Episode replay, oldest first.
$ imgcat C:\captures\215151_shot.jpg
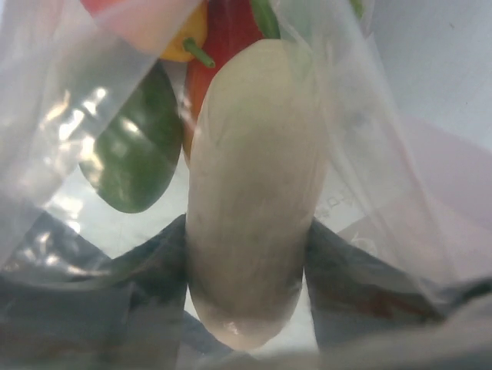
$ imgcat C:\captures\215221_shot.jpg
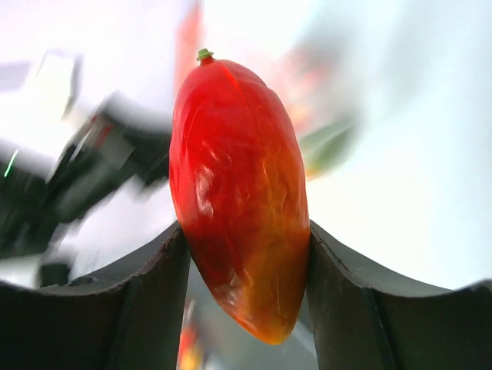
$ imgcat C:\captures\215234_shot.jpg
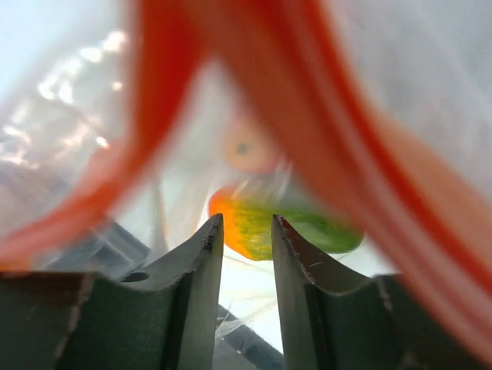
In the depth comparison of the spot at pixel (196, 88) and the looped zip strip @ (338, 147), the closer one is the looped zip strip @ (338, 147).
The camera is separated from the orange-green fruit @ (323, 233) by 22.4 cm.
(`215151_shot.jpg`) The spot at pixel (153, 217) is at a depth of 26.2 cm.
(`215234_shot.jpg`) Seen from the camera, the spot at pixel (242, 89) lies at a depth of 25.1 cm.
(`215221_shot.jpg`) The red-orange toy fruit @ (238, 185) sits 10.8 cm from the camera.
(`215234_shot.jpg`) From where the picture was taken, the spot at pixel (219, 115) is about 27.1 cm away.
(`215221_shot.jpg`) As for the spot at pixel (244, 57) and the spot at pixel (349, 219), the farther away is the spot at pixel (244, 57).
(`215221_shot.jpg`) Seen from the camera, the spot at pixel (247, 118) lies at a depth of 11.0 cm.
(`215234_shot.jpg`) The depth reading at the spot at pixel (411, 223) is 21.1 cm.
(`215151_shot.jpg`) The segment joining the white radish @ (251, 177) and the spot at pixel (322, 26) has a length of 11.5 cm.
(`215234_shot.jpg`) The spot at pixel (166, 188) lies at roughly 32.4 cm from the camera.
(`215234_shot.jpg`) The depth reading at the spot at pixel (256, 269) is 29.7 cm.
